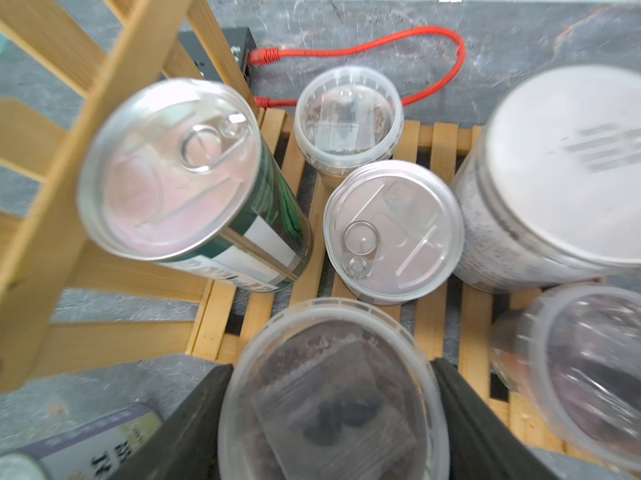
Operator: please estimate depth for the surface at column 623, row 112
Robot: It's about 11 centimetres away.
Operator: Depth estimate for the surface at column 122, row 318, please.
Robot: The depth is 25 centimetres.
Operator: Give me the range from the camera to the surface at column 70, row 30.
Robot: I'd say 11 centimetres.
Operator: I need the depth offset of the surface at column 538, row 303 relative to the surface at column 185, row 199, please.
Robot: By about 2 centimetres.
